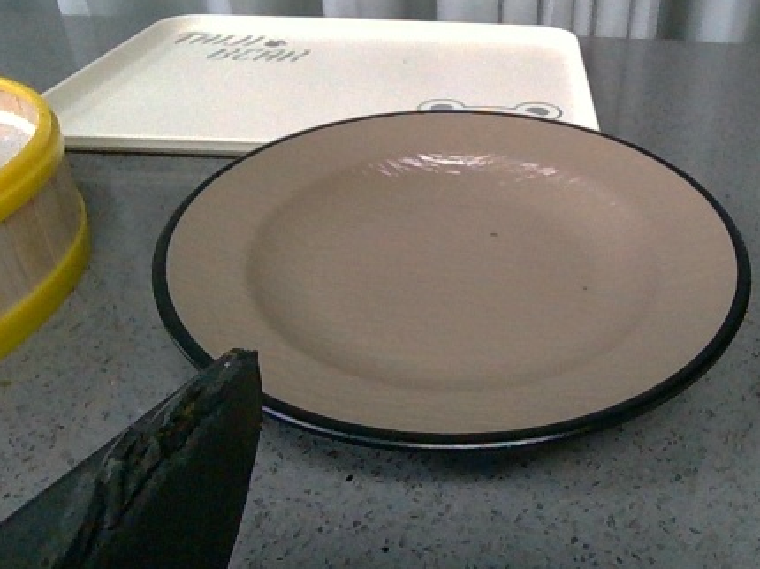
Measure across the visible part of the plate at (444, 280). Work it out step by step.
Physical span ≈ 20.6 cm
Opposite edges: (154, 280), (748, 280)
Span in the image = 748 - 154 = 594 px
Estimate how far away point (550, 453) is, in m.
0.238
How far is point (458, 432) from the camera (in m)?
0.187
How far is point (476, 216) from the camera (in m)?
0.337
